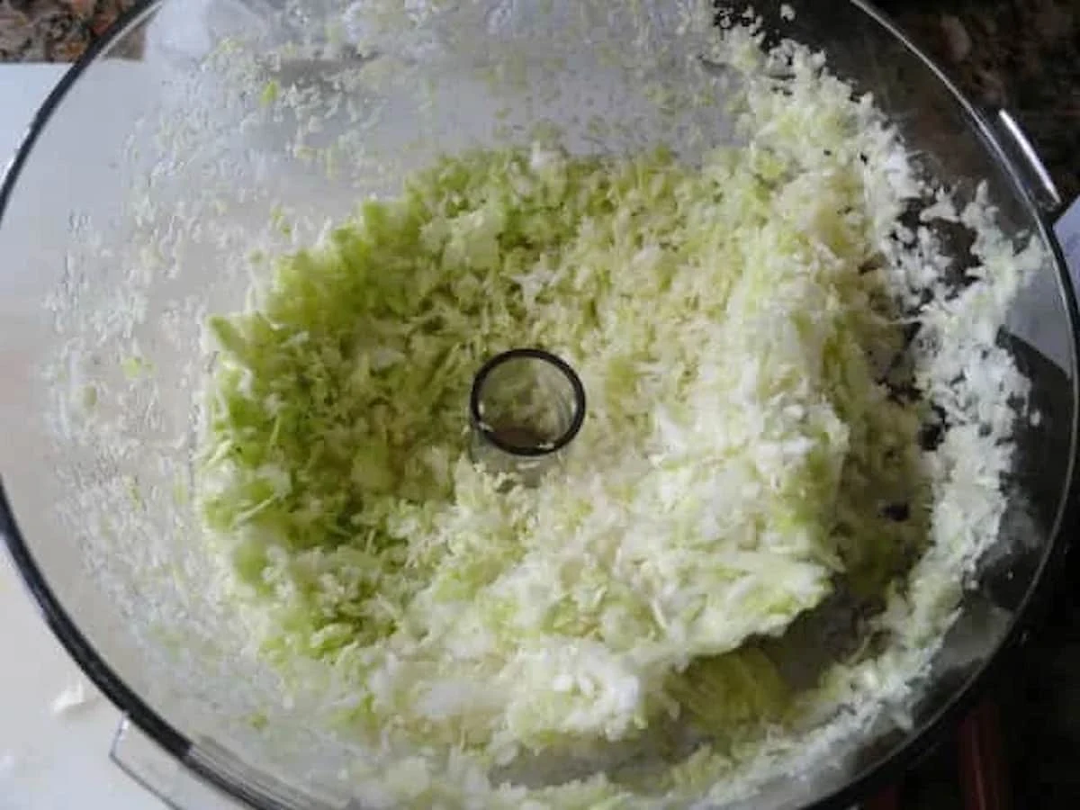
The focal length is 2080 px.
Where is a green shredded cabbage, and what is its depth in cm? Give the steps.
Location: (630, 491)
Endpoints: (225, 540), (884, 335)
Apparent size = √((884 − 225)² + (540 − 335)²) = 690 px
Real size ≈ 13.5 cm
Depth = focal length × real size ÷ apparent size = 2080 × 13.5 ÷ 690 = 40.7 cm
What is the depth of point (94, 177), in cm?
38.9
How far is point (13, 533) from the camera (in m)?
0.351
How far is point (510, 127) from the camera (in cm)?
44.0
